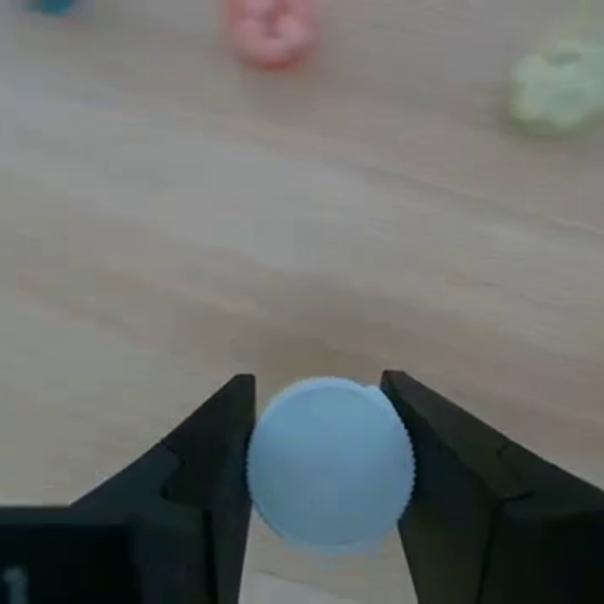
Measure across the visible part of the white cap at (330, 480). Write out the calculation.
Physical span ≈ 2.5 cm
Endpoints: (330, 378), (330, 552)
Span in the image = 552 − 378 = 174 px
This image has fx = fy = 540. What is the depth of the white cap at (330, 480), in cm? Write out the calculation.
Distance from the camera = focal length × physical span ÷ span in the image = 540 × 2.5 ÷ 174 = 7.8 cm
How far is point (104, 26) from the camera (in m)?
0.138
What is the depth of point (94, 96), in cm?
14.0
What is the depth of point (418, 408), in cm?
8.5
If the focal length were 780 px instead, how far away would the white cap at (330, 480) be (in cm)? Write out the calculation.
Distance from the camera = focal length × physical span ÷ span in the image = 780 × 2.5 ÷ 174 = 11.2 cm
